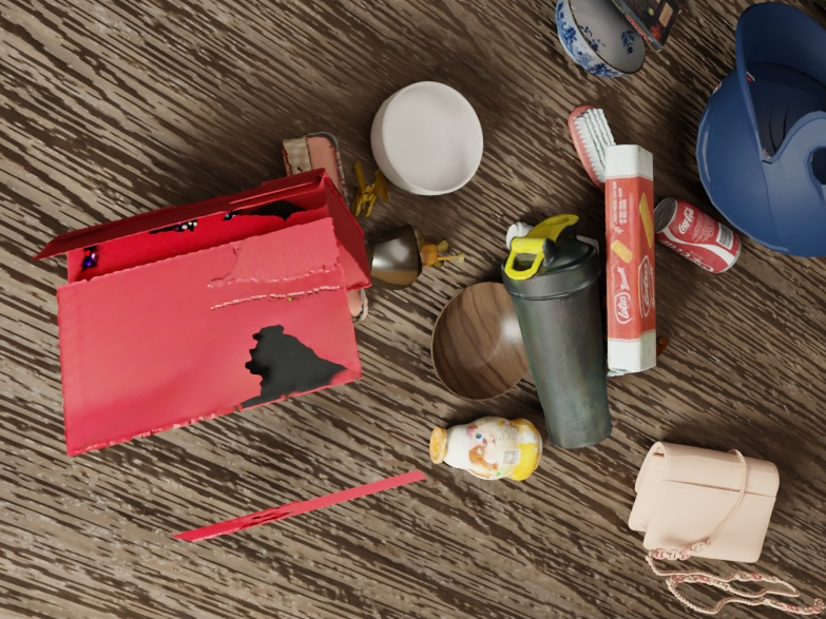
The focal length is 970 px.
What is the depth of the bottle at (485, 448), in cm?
97.5
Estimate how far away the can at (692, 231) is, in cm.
105.8
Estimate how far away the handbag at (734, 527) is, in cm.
104.4
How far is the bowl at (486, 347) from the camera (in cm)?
97.0
